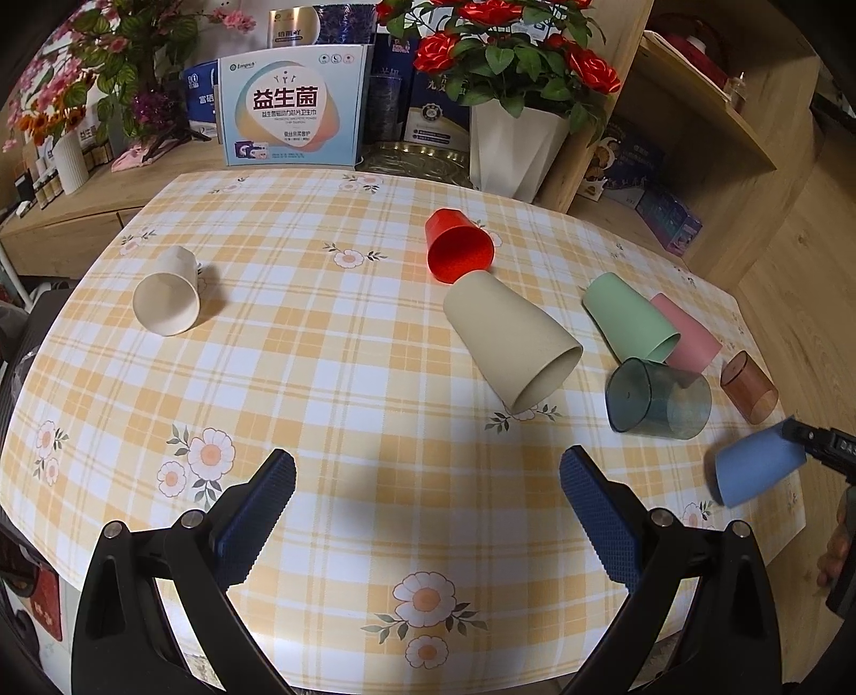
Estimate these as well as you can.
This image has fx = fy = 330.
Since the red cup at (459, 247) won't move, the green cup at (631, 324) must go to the left in the image to meet it.
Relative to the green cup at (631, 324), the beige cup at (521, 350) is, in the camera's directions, 13.4 centimetres to the left, 2.7 centimetres down and 6.1 centimetres back.
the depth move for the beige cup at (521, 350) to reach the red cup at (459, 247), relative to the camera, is farther
